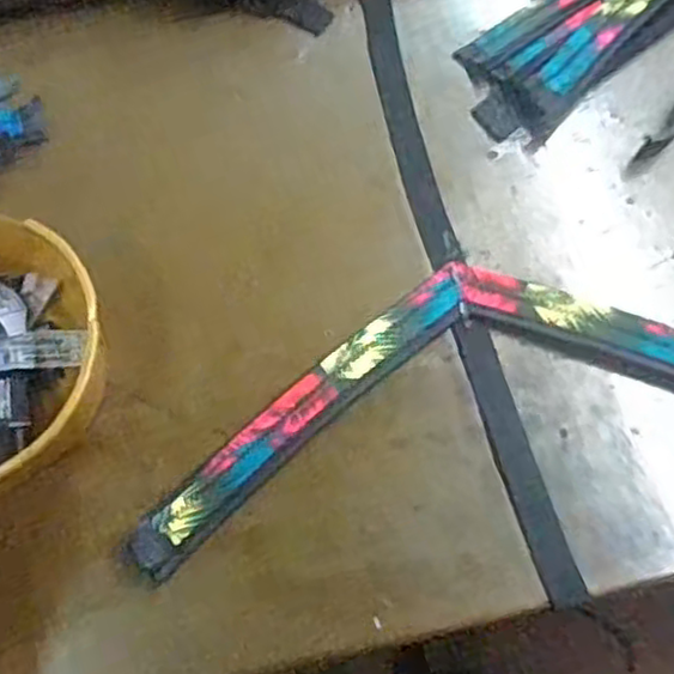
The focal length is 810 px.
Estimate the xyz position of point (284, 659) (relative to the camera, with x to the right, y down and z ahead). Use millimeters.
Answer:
(-24, 144, 371)

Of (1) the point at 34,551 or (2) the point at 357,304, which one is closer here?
(1) the point at 34,551

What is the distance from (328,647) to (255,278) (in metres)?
0.19

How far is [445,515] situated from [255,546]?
0.299ft

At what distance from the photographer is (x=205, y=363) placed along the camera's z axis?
1.368ft

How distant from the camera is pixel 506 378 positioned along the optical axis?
1.388 feet

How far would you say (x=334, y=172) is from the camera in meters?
0.45

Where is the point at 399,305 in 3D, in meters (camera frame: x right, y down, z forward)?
(0.031, -0.016, 0.419)

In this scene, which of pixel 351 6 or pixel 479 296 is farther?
pixel 351 6

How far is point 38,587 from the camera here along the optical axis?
0.37m

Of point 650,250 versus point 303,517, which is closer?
point 303,517

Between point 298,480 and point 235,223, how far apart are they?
147 millimetres

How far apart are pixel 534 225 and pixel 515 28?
0.411 ft

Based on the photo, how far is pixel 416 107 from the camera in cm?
46.4

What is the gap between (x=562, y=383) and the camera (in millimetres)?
424

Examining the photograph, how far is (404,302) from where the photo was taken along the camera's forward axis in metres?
0.42

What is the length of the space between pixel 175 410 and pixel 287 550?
8.8 centimetres

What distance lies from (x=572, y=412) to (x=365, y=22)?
253 millimetres

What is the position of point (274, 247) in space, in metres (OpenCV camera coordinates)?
(-0.034, -0.050, 0.441)

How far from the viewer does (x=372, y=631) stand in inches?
14.77

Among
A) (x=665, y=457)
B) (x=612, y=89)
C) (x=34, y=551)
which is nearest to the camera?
(x=34, y=551)

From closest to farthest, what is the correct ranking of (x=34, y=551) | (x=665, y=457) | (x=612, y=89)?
(x=34, y=551)
(x=665, y=457)
(x=612, y=89)

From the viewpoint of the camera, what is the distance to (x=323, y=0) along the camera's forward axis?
47.9cm
